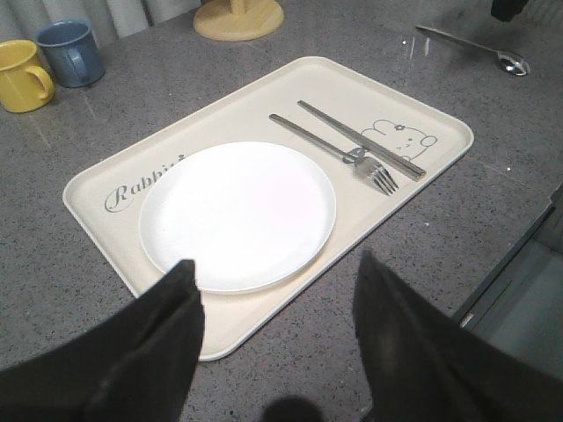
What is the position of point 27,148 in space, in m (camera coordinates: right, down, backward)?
(-0.305, -0.052, -0.521)

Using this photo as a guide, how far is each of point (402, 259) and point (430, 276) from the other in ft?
0.086

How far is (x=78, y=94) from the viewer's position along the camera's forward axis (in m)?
0.596

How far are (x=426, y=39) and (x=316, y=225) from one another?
38.9cm

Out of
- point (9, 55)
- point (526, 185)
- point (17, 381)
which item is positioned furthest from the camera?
point (9, 55)

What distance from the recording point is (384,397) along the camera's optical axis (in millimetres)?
97

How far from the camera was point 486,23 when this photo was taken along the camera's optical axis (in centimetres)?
65.1

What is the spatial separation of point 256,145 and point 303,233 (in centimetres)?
12.1

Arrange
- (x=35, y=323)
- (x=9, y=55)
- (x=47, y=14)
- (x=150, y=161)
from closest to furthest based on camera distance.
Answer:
(x=35, y=323), (x=150, y=161), (x=9, y=55), (x=47, y=14)

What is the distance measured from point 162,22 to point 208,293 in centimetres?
55.5

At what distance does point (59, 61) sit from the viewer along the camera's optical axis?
1.885 ft

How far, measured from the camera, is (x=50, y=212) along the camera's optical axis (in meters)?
0.443

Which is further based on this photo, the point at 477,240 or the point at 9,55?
the point at 9,55

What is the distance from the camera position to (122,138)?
0.520 meters

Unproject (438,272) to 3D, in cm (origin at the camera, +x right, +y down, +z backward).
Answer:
(13.1, 6.7, -36.3)

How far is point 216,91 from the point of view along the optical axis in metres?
0.577

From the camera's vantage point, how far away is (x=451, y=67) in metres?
0.575

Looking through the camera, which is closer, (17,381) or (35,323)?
(17,381)

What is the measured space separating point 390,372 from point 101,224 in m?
0.384

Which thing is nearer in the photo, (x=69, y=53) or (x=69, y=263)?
(x=69, y=263)

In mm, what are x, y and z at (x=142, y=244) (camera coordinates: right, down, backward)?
(-129, 49, -399)

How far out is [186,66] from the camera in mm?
629

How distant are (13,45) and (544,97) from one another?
0.667 meters
